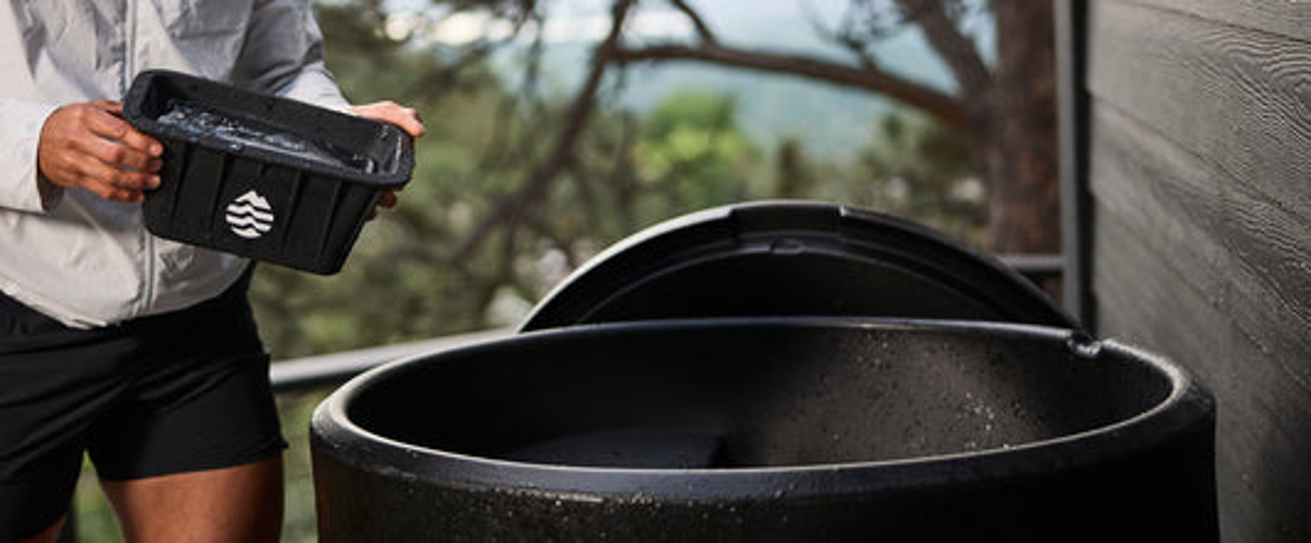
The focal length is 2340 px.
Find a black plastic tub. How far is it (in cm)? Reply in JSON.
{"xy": [264, 170], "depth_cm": 239.0}
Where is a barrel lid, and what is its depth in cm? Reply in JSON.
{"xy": [793, 271], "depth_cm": 307.7}
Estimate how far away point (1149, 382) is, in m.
2.340
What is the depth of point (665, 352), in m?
2.739
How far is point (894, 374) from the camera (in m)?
2.648
